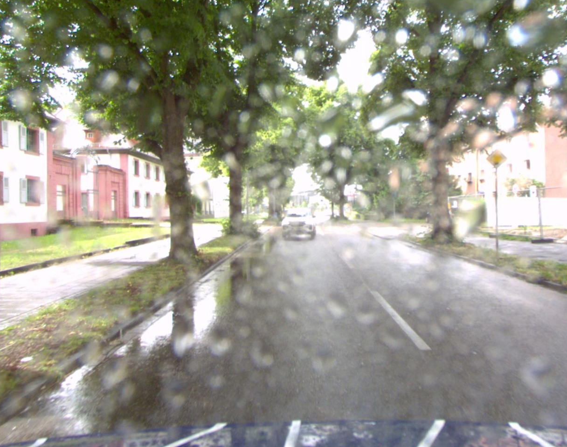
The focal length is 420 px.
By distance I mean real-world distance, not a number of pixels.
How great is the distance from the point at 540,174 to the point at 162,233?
34.1 m

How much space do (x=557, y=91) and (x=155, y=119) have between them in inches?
528

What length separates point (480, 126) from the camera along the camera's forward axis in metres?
15.3

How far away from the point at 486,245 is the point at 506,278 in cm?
740

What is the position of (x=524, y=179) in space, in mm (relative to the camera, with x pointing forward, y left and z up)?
(36837, -21373, 3941)

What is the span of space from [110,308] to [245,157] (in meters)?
14.3

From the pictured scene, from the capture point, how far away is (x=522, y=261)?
11.8 metres

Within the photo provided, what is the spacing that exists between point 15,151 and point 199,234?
35.5 ft

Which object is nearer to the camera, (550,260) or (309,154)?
(550,260)

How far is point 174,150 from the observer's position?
10711 millimetres

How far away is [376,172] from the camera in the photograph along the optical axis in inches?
2165

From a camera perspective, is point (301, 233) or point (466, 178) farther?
point (466, 178)

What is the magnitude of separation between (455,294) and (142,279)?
6.51m

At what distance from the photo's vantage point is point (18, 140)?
932 inches

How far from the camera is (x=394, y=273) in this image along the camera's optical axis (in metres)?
10.6

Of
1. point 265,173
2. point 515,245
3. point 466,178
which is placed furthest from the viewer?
point 466,178

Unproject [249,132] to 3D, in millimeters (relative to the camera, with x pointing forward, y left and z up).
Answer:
(20231, 1618, 4348)

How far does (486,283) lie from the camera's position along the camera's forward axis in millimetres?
9041

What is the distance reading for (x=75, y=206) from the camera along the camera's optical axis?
98.2ft

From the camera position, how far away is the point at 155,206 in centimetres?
4574

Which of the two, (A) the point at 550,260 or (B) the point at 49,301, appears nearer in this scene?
(B) the point at 49,301

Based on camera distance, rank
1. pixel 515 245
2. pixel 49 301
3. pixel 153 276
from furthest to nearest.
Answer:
1. pixel 515 245
2. pixel 153 276
3. pixel 49 301

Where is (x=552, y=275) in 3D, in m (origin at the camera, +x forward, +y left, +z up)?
(9.42, -6.07, -1.16)
